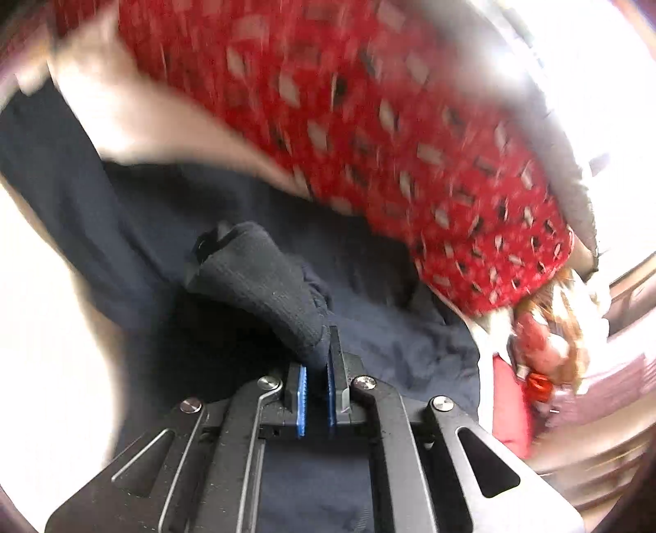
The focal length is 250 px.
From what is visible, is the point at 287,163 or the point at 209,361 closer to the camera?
the point at 209,361

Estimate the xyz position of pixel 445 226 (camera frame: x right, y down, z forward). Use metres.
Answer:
(0.203, -0.070, 0.363)

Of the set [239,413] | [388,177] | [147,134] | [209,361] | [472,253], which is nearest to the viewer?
[239,413]

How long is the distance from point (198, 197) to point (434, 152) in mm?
280

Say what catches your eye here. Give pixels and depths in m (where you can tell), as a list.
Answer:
- red patterned blanket (369,123): 0.262 m
- reddish soft toy (545,344)

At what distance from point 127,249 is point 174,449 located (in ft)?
0.487

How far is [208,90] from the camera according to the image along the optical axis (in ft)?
0.787

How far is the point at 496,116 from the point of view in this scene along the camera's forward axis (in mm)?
213

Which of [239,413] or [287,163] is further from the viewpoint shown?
[287,163]

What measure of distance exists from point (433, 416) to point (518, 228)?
430 millimetres

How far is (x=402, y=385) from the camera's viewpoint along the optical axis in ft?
0.785

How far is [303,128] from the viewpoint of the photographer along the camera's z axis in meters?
0.281

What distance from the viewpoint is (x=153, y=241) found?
0.155 meters

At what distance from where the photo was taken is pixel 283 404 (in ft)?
0.245

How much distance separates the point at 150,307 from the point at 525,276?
62.5cm

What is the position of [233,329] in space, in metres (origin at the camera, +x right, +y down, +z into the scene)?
(-0.053, 0.037, 0.149)

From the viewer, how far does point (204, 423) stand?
0.060 metres

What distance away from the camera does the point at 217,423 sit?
0.206 ft
